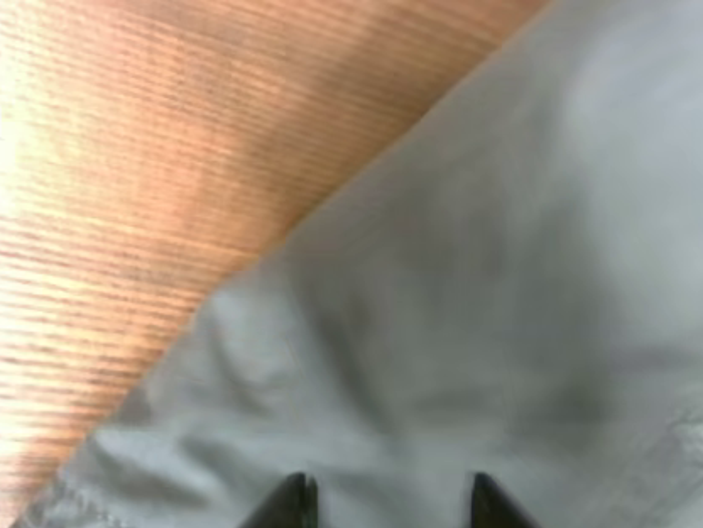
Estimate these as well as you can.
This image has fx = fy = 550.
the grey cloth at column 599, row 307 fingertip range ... 111 mm.
